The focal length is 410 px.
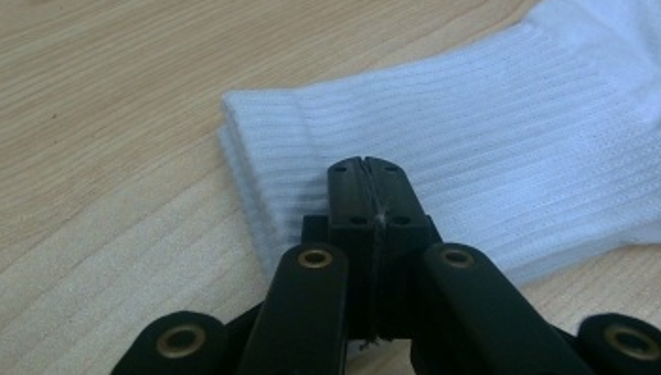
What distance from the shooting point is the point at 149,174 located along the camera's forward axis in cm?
12.4

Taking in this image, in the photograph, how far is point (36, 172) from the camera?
125mm

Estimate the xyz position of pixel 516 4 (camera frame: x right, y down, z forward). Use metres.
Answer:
(0.068, -0.067, 0.149)

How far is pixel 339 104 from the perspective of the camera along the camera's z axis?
4.51 inches

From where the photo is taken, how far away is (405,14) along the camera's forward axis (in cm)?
14.7

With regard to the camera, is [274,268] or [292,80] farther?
[292,80]

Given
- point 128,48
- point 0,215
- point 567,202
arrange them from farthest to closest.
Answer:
point 128,48
point 0,215
point 567,202

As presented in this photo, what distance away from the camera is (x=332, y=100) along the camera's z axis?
0.115 meters

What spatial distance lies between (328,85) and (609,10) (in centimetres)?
9.8

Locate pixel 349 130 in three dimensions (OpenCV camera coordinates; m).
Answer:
(0.005, -0.015, 0.110)

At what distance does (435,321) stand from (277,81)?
9.6 centimetres

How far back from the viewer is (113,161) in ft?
0.413

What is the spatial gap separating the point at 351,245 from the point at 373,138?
3.9 cm

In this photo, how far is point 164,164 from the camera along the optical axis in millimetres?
125

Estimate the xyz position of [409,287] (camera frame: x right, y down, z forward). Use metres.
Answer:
(0.015, 0.019, 0.079)

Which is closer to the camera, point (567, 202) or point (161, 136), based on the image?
point (567, 202)

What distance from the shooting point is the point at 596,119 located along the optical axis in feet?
0.354

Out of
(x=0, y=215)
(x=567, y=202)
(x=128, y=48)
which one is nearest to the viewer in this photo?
(x=567, y=202)

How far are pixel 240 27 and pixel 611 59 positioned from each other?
0.397ft

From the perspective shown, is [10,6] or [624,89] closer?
[624,89]

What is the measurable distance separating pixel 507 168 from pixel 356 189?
4.0 cm

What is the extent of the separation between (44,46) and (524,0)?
6.93 inches

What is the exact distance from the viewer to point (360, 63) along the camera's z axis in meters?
0.139
